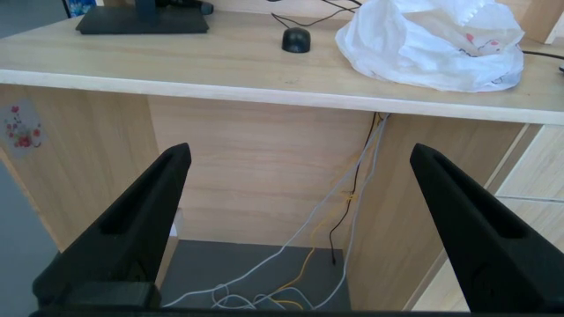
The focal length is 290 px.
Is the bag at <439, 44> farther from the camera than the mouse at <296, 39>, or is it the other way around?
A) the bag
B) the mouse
B) the mouse

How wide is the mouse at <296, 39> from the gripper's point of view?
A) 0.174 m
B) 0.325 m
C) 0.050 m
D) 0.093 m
C) 0.050 m

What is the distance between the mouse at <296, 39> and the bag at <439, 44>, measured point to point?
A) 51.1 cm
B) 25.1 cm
B) 25.1 cm

